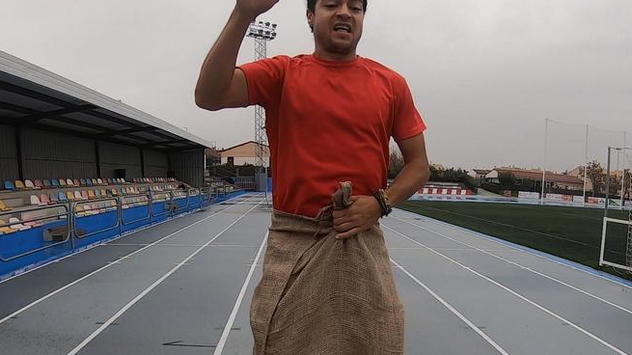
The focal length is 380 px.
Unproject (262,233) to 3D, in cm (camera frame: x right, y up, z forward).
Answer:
(-125, -133, 891)

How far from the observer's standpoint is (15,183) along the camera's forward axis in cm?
1087

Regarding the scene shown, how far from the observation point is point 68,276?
473cm

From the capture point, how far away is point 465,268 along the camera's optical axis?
6.13m

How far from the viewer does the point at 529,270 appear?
245 inches

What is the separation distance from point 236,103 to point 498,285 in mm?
5297

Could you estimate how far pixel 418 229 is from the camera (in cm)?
1100

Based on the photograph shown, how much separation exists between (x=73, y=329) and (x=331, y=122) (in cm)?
340

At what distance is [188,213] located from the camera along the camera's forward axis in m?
12.7

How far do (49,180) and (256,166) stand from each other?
765 inches

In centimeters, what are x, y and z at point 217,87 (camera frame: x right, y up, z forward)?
(-22, 20, 86)

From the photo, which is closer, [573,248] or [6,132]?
[573,248]

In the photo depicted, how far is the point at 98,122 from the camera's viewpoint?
13160mm

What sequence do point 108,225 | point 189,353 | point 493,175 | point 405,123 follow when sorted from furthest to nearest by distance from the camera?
point 493,175
point 108,225
point 189,353
point 405,123

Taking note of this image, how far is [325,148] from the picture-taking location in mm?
908

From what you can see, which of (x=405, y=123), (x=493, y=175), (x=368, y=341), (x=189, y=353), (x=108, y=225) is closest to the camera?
(x=368, y=341)

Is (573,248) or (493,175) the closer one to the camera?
(573,248)

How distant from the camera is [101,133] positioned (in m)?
15.7

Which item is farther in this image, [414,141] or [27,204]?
[27,204]

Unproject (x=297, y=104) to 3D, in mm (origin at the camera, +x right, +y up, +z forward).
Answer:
(-45, 176, 925)

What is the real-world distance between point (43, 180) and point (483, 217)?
54.7ft

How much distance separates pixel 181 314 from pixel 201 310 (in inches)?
7.8

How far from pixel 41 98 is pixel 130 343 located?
876 centimetres
